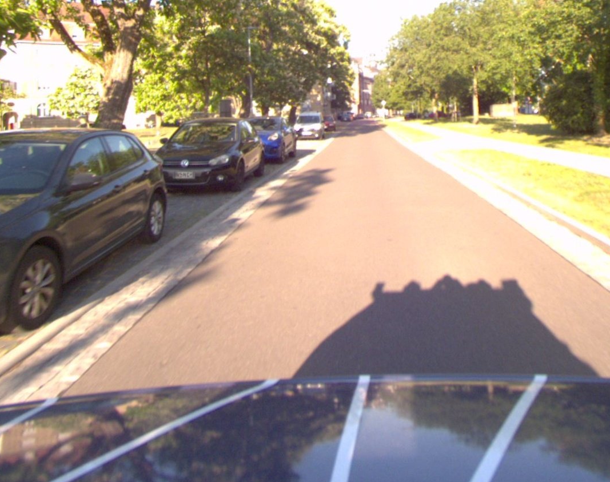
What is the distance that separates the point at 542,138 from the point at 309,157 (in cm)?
983

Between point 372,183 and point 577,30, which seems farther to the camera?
point 577,30

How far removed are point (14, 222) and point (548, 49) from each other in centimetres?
1606

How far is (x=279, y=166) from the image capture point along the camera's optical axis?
646 inches

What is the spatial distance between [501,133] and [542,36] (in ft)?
30.0

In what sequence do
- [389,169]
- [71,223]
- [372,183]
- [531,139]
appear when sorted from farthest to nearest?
1. [531,139]
2. [389,169]
3. [372,183]
4. [71,223]

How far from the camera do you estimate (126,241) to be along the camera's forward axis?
19.0ft

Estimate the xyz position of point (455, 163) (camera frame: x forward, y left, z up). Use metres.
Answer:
(14.64, -4.41, 2.19)

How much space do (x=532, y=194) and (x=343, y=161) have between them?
8.92m

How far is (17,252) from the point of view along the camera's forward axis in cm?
406

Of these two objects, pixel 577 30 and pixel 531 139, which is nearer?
pixel 577 30

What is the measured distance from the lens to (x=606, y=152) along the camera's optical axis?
1409 centimetres

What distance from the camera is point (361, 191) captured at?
10495 millimetres

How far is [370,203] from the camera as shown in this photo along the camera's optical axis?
9.14m

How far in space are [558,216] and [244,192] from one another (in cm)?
646

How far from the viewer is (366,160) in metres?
16.9

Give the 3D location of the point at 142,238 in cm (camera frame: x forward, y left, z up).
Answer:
(649, 184, 8)

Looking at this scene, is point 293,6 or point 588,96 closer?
point 588,96

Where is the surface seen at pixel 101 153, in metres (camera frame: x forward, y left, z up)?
(5.81, 2.14, 0.96)

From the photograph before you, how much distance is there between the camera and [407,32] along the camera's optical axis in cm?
5056

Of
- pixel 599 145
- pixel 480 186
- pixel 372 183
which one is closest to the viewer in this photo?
pixel 480 186

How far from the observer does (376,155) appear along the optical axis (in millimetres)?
18673

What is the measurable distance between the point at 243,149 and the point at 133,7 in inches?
491
